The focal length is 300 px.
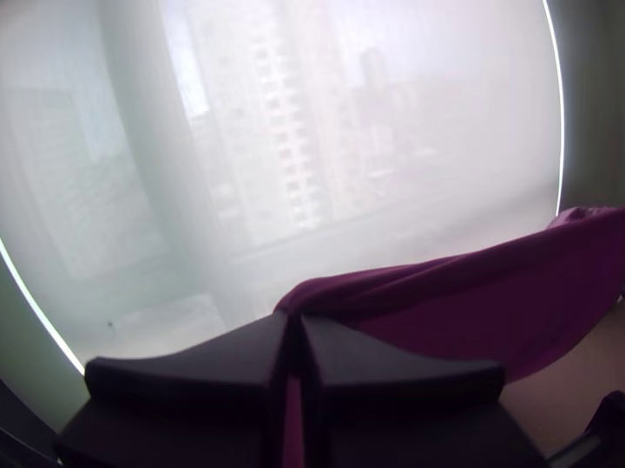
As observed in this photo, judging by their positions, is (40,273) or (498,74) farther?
(498,74)

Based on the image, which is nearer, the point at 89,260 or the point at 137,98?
the point at 137,98

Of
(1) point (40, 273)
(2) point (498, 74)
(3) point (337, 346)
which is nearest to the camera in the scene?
(3) point (337, 346)

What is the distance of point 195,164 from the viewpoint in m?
0.554

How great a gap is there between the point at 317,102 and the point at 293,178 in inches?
6.55

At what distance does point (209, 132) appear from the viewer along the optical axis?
21.18 inches

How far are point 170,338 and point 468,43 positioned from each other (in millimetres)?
1114

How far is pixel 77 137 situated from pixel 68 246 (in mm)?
260

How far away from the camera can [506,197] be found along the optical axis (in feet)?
2.705

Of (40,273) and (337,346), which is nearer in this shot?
(337,346)

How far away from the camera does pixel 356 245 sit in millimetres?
729

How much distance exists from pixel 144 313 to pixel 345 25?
0.820 metres

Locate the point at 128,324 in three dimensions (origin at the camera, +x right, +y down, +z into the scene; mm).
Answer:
(-477, 237, 651)

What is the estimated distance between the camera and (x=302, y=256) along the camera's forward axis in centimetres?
70.2

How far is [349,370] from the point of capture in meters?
0.047

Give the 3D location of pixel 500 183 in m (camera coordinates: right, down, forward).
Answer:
(0.588, -0.159, 0.794)

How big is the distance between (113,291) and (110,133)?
14.98 inches

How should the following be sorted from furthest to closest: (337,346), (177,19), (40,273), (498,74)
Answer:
(498,74) > (40,273) > (177,19) > (337,346)

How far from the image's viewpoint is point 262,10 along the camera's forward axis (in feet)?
1.530

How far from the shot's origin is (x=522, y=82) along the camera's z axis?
2.216ft

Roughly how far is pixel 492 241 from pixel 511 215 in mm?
119

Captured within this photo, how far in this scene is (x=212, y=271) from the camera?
2.155 ft

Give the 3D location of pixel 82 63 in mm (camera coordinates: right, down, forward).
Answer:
(-462, -358, 402)
